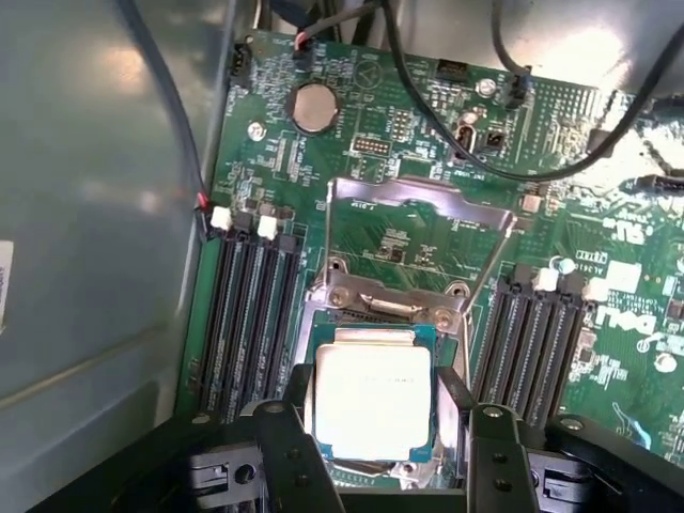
How far from the camera would you say the silver cpu at <371, 398> is in m?
=> 0.141m
In this picture, how far from the camera is the spot at <503, 110> in m?
=> 0.179m
What is the depth value of the spot at <130, 92> in m?
=> 0.128m
Quick one: depth of the spot at <48, 124> in m?
=> 0.100m
Of the spot at <412, 428> and the spot at <345, 87>, is the latter farther from the camera? (yes/no)
=> Yes
How distant is the spot at <345, 87> from the silver cpu at <371, 398> in m?
=> 0.131m
What's the 3D distance the spot at <48, 124> to the spot at <503, 110> in m?
=> 0.164m
Range to the spot at <611, 384> in m?
=> 0.185m
